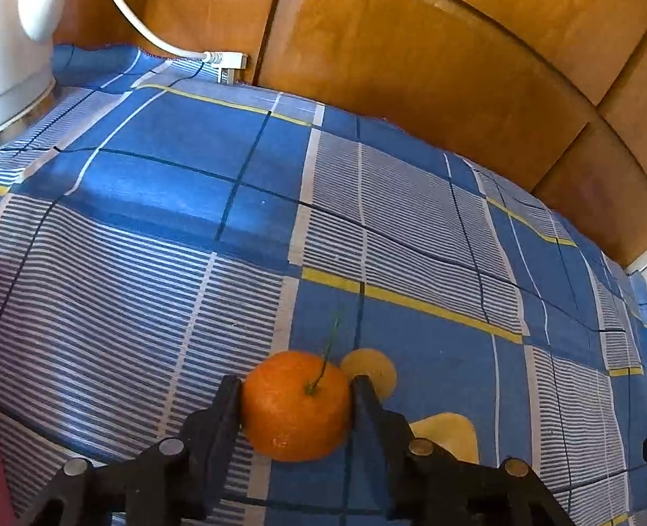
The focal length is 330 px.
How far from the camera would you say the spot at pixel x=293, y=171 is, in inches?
Around 8 in.
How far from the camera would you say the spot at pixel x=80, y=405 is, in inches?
Around 3 in.
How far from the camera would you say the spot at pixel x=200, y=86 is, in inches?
Around 10 in.
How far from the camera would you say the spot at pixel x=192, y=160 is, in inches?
Around 7 in.
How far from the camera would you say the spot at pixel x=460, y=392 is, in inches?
Around 6 in.
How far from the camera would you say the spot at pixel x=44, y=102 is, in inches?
Around 7 in.
